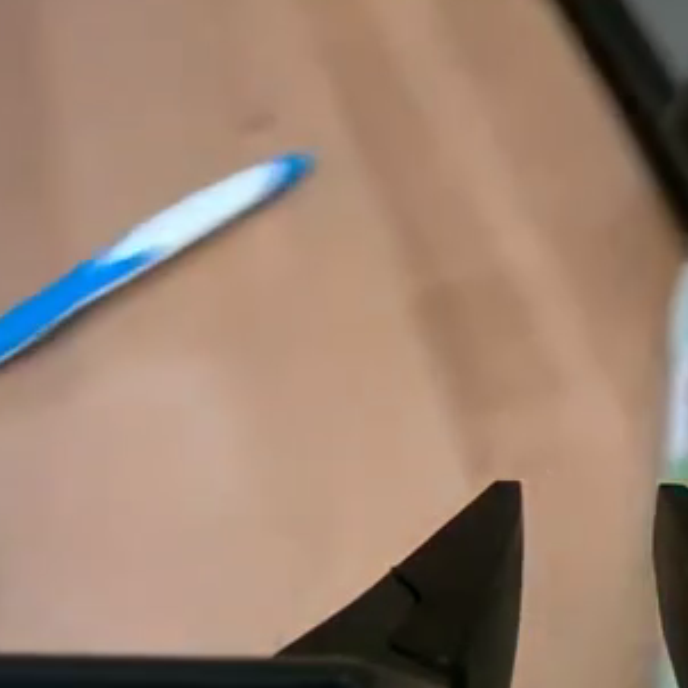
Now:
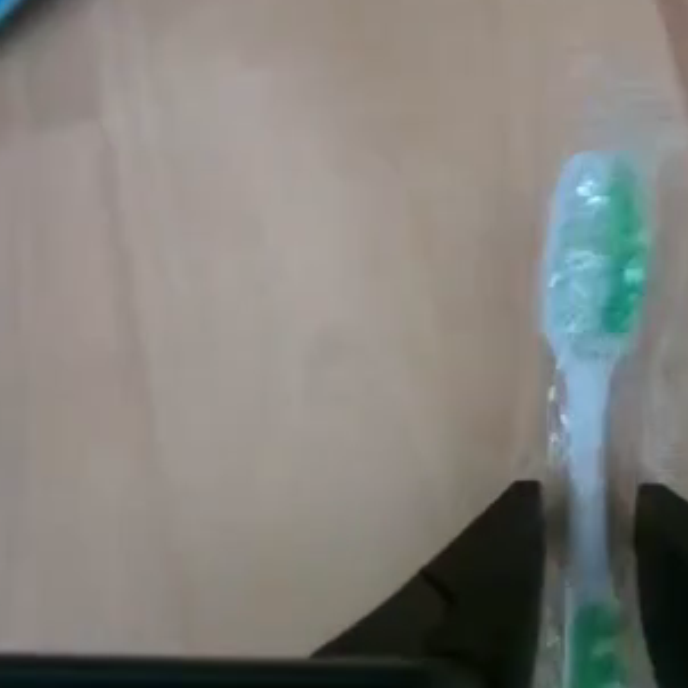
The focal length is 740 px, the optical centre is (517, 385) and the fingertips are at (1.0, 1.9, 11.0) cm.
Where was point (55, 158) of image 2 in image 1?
[60, 417]
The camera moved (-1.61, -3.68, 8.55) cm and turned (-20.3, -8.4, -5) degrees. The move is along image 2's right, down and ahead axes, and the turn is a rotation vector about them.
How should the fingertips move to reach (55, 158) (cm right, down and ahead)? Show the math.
Same point in image 1: (60, 417)
Lens distortion: small
Corrected for the turn = (60, 417) rotated by (20.3, 8.4, 5) degrees = (189, 119)
Parallax in x = 189 - 55 = 134 px
Pixels from centre = 189 - 517 = -328 px
Depth = (focal length * move right - pixels from centre * move ahead) / parallax = (740 * (-1.61) - (-328) * 8.55) / 134 = (-1191.4 - (-2804.4)) / 134 = 1613 / 134 = 12.0 cm
Right of the camera = (x - centre x) * depth / focal length = (55 - 517) * 12.0 / 740 = -7.5 cm
Down from the camera = (y - centre y) * depth / focal length = (158 - 385) * 12.0 / 740 = -3.7 cm
From the fingertips = (right, down, depth) - fingertips = (-7.5, -3.7, 12.0) - (1.0, 1.9, 11.0) = (-8.5, -5.6, 1.0) cm
Between the fingers? no
